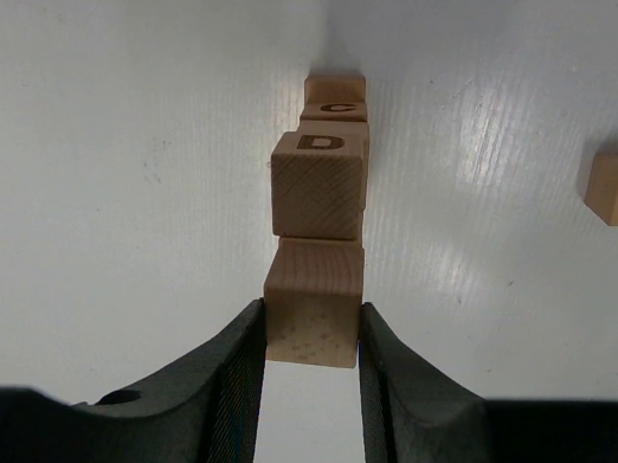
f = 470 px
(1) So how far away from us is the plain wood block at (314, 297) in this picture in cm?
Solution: about 14.0 cm
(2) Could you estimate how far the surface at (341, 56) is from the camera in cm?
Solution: about 23.4 cm
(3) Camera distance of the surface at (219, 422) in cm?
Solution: about 8.3 cm
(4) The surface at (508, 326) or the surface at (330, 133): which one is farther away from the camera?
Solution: the surface at (508, 326)
